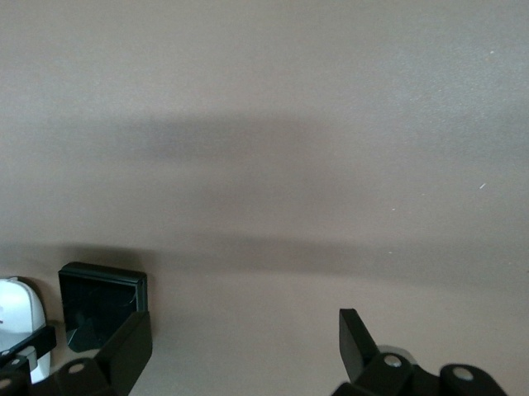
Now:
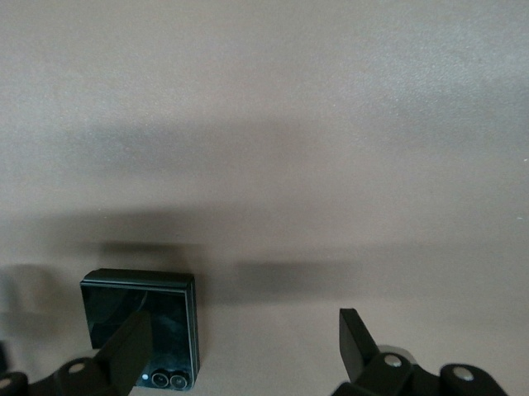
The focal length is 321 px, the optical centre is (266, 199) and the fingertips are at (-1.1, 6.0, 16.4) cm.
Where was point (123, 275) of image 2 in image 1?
[92, 268]
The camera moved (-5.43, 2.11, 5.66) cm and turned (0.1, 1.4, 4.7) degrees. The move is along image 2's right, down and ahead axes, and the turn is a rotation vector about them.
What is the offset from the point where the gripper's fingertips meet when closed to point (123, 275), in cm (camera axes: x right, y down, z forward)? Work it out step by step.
Match in image 1: (92, 268)
Lens distortion: small
With the camera's turn undone = (92, 268) rotated by (-0.1, -1.4, -4.7) degrees = (88, 284)
Parallax in x = 88 - 123 = -35 px
Pixels from centre = 88 - 266 = -178 px
Depth = (focal length * move right - pixels from centre * move ahead) / parallax = (321 * (-5.43) - (-178) * 5.66) / (-35) = (-1743.03 - (-1007.48)) / (-35) = -735.55 / (-35) = 21.0 cm
Right of the camera = (x - centre x) * depth / focal length = (123 - 266) * 21.0 / 321 = -9.4 cm
Down from the camera = (y - centre y) * depth / focal length = (275 - 199) * 21.0 / 321 = 5.0 cm
Offset = (right, down, depth) - fingertips = (-9.4, 5.0, 21.0) - (-1.1, 6.0, 16.4) = (-8.3, -1.0, 4.6) cm
Is that point where the fingertips would close? no
